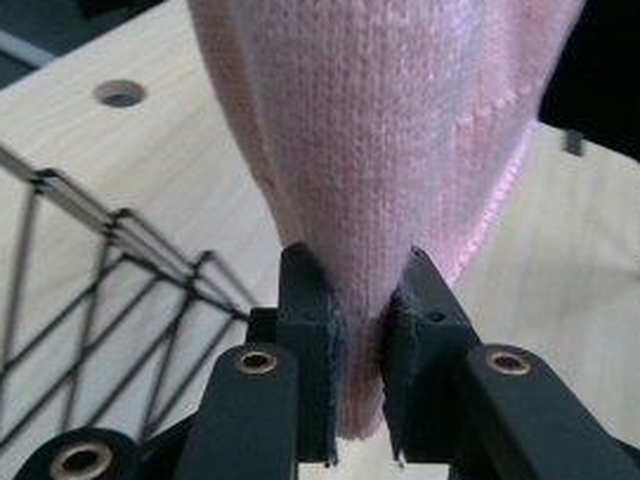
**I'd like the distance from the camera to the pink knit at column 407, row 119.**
2.8 inches

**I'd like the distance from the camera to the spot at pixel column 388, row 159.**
2.9 inches

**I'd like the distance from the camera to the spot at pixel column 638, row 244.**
19.5 inches

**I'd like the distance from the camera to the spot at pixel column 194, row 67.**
22.2 inches

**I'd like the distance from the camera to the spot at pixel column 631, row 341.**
16.2 inches

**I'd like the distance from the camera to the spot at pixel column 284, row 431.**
2.3 inches

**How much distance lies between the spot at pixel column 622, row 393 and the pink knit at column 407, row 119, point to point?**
15.4 inches

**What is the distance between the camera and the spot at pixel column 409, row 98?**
2.7 inches

